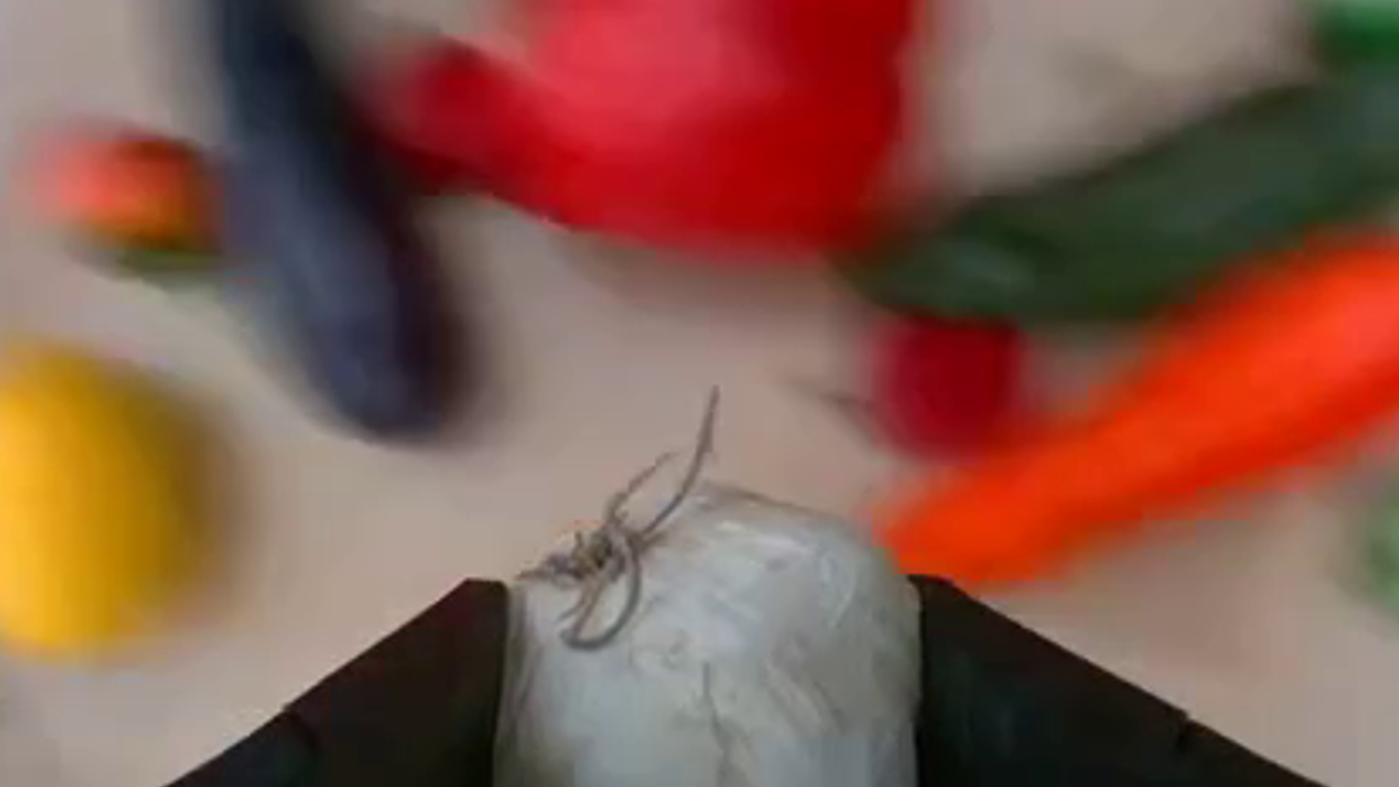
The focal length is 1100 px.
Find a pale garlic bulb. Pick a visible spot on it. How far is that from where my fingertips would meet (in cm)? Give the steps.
Where the fingertips would meet: at (712, 628), depth ≈ 11.0 cm
Pale garlic bulb: at (704, 731), depth ≈ 8.8 cm
Ahead = object depth - fingertip depth = 8.8 - 11.0 = -2.2 cm
Right of the fingertips ≈ -0.3 cm
Down from the fingertips ≈ 0.5 cm
Distance = √(ahead² + right² + down²) = √((-2.2)² + (-0.3)² + 0.5²) = 2.3 cm
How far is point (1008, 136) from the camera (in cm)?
24.2
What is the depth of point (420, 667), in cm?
8.3
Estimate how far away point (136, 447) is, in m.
0.22
